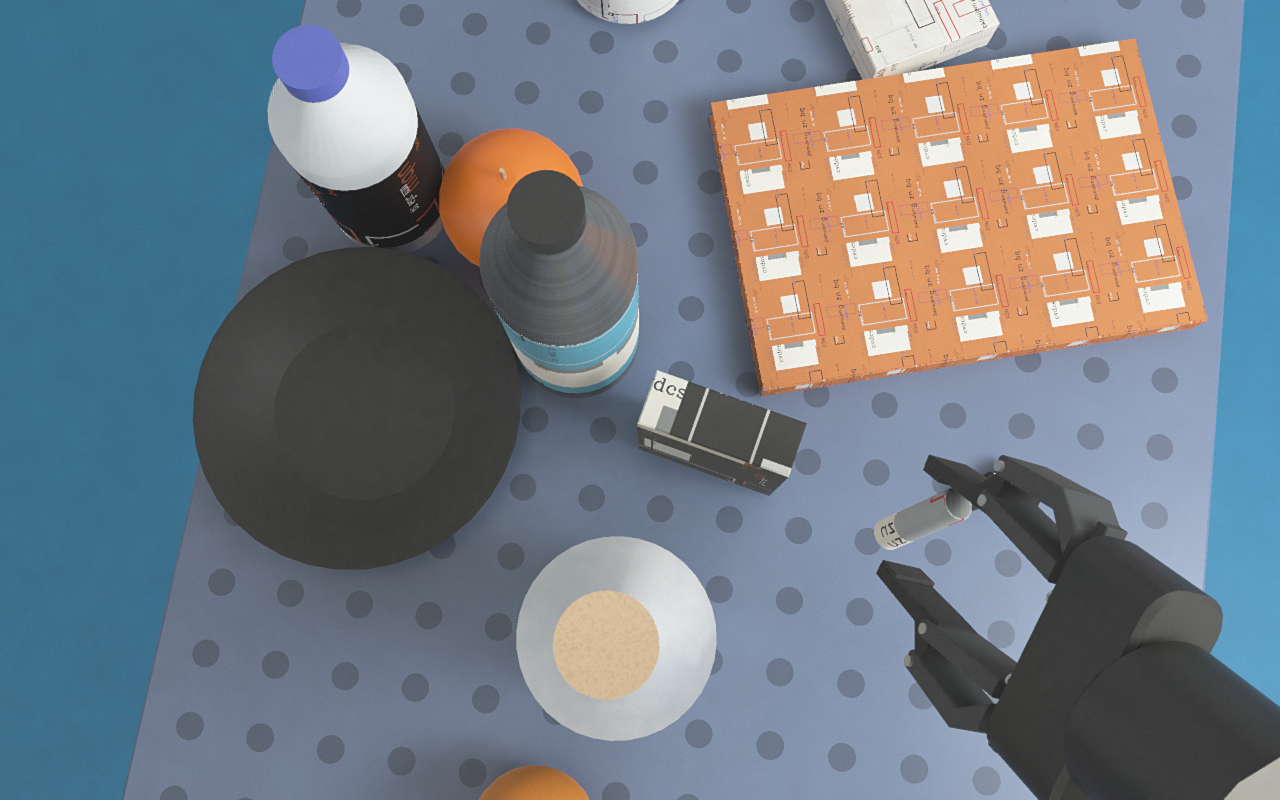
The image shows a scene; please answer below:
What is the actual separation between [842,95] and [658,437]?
0.23 metres

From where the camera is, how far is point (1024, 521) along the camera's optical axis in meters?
0.43

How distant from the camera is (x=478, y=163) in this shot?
1.951ft

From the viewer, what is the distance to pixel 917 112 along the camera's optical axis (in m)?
0.65

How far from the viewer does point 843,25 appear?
0.67 m

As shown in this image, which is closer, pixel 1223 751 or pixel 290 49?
pixel 1223 751

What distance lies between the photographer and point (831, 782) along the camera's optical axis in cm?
60.5

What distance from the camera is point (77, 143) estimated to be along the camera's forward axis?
4.576 ft

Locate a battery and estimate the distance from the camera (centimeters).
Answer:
[922,519], 49.1 centimeters

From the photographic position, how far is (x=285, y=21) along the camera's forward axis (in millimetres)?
1423

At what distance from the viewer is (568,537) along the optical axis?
0.63 metres

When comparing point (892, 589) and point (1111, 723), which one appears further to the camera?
point (892, 589)

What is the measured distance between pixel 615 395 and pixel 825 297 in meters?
0.13

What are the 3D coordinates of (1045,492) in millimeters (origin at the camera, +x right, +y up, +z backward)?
(147, -34, -418)

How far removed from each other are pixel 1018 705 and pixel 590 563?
15.7 cm

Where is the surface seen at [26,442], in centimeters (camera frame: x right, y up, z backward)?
(-70.6, -4.9, -132.8)

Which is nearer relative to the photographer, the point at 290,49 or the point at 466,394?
the point at 290,49

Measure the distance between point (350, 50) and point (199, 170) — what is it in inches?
37.39

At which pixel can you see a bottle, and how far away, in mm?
[616, 638], 324 mm
